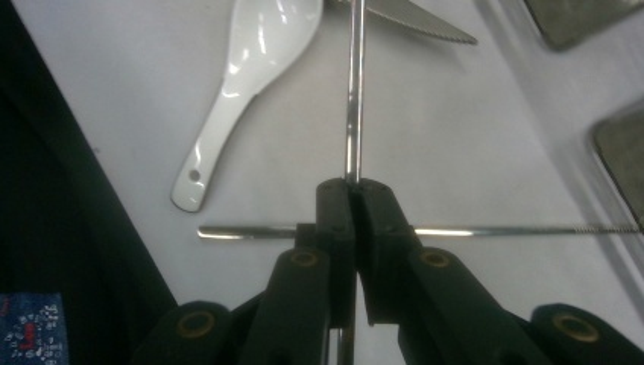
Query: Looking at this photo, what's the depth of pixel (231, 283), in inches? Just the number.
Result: 6.8
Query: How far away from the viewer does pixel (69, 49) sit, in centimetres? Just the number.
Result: 17.3
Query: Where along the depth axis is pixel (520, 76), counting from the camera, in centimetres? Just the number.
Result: 18.1
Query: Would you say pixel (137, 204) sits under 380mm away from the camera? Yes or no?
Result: Yes.
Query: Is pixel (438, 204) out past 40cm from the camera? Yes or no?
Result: No.
